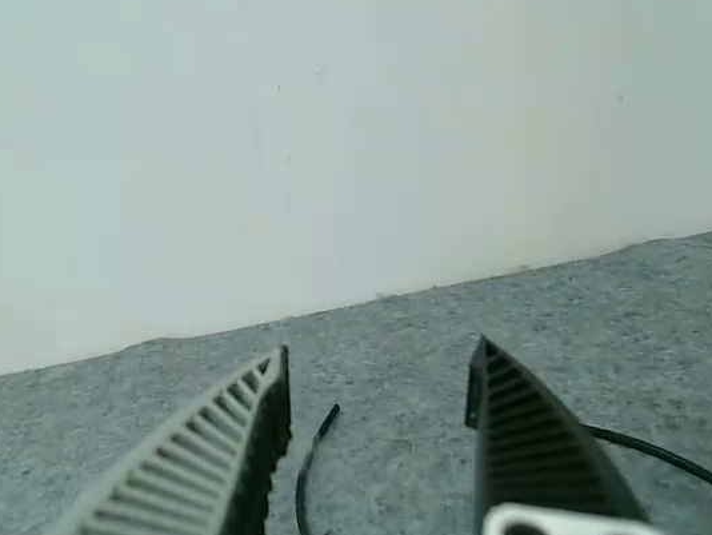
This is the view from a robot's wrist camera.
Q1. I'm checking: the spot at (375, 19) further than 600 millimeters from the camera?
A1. no

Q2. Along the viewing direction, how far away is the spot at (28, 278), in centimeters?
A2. approx. 45 centimeters

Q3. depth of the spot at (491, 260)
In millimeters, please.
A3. approx. 495 millimeters

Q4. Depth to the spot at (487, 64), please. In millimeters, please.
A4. approx. 434 millimeters

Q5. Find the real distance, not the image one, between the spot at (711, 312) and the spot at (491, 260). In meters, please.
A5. approx. 0.16 meters

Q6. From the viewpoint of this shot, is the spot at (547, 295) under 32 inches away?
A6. yes

